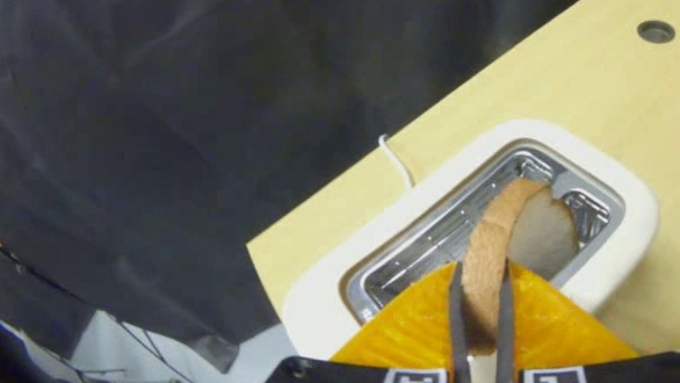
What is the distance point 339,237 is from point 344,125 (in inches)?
14.78

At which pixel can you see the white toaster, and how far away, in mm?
(628, 210), 138 mm

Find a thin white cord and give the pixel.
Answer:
[395,160]

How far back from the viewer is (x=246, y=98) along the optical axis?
2.131ft

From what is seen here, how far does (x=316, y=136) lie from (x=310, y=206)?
294 mm

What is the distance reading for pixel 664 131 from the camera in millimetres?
280

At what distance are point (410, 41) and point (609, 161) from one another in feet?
1.932

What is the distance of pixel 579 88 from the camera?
363 mm

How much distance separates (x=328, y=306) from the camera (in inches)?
7.72

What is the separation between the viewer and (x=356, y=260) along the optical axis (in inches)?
8.10

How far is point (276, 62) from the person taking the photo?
2.028 feet

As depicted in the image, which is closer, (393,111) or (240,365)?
(393,111)

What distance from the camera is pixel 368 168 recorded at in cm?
47.4

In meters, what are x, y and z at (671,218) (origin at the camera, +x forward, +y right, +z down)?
(0.245, 0.283, 0.045)

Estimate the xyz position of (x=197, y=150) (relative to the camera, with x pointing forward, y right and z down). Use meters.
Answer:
(0.695, -0.278, -0.073)

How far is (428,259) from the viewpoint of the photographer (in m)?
0.196

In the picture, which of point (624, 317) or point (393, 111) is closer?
point (624, 317)

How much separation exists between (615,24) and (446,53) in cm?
36.1

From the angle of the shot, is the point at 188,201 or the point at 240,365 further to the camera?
the point at 240,365
